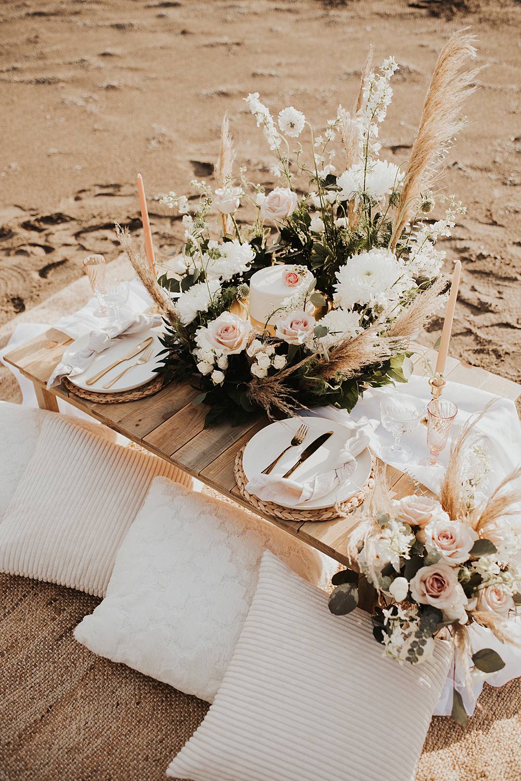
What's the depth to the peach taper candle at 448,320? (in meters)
approximately 2.089 m
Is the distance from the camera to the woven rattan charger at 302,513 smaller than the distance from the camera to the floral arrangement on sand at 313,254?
yes
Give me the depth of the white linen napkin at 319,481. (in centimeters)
approximately 201.3 cm
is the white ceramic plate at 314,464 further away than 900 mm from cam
yes
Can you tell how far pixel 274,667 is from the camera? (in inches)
approximately 75.9 in
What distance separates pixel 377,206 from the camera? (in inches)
approximately 91.1 in
